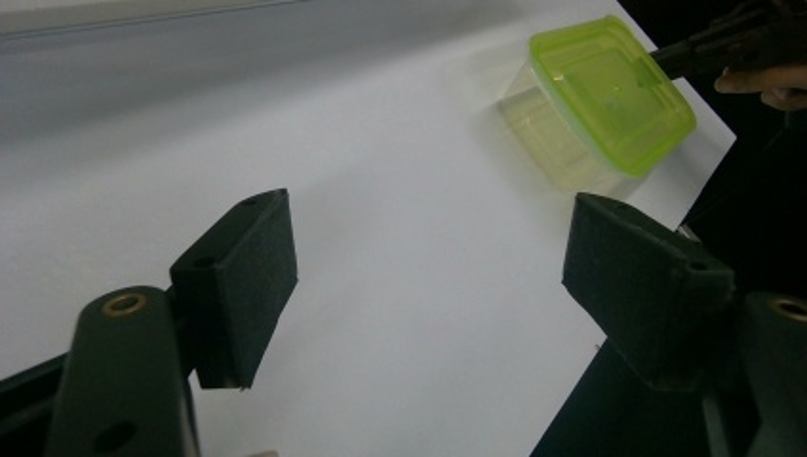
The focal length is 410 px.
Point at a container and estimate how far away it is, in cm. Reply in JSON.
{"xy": [594, 109], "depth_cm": 25.3}
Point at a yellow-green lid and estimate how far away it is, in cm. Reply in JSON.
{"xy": [623, 107], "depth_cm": 27.3}
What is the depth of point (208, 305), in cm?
7.2
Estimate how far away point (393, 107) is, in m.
0.249
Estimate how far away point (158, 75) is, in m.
0.188
